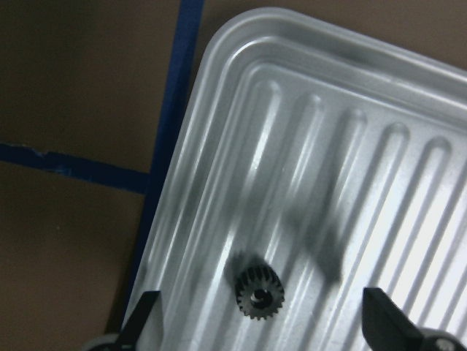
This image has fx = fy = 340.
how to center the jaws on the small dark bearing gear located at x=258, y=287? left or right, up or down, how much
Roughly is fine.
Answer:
left by 0.00 m / up by 0.01 m
